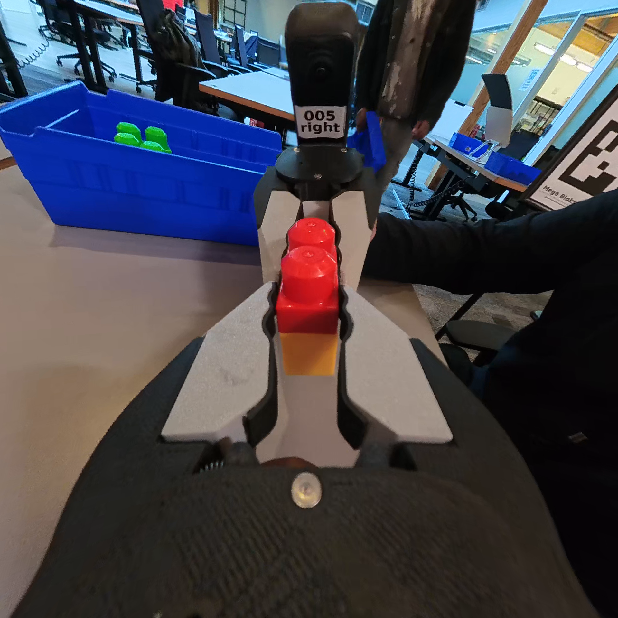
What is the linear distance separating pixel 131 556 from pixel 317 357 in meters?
0.111

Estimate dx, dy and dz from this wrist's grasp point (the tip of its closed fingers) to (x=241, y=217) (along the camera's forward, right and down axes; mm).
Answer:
(172, -84, -100)

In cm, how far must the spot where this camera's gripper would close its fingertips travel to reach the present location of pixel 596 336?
37.0

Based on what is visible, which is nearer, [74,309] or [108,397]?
[108,397]

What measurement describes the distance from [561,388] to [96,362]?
1.627ft

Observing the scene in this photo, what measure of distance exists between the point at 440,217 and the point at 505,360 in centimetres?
334.8

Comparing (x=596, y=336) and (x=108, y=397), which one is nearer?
(x=108, y=397)

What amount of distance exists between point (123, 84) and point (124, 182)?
5040mm

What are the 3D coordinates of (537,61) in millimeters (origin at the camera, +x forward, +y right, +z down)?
(4005, 3528, -3816)

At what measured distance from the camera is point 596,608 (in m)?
0.293

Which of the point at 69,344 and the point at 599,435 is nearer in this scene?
the point at 69,344

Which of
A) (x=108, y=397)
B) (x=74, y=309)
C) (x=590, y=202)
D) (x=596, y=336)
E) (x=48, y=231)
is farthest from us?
(x=590, y=202)

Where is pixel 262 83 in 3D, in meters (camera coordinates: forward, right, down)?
(2.032, -0.367, -1.767)

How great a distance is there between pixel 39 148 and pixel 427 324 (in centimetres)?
44.7

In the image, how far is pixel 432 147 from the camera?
9.283ft

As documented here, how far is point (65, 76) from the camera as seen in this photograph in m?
3.185

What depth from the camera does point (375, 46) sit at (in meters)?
1.144

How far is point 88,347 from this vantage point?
20.4 cm

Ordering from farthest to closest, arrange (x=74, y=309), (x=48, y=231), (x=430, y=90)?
(x=430, y=90) → (x=48, y=231) → (x=74, y=309)

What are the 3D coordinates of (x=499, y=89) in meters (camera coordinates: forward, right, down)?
(1.758, 1.288, -1.487)

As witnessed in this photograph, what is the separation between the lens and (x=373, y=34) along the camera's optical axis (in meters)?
1.143

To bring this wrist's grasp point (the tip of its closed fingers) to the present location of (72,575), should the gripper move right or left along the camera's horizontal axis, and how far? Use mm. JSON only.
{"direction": "left", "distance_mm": 39}

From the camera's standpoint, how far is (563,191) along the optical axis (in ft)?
2.463

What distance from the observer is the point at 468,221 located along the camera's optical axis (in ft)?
11.153

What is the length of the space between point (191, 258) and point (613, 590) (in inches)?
23.05

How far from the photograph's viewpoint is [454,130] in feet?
9.646

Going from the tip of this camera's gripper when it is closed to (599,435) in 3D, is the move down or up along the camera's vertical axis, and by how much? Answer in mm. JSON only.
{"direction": "down", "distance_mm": 152}
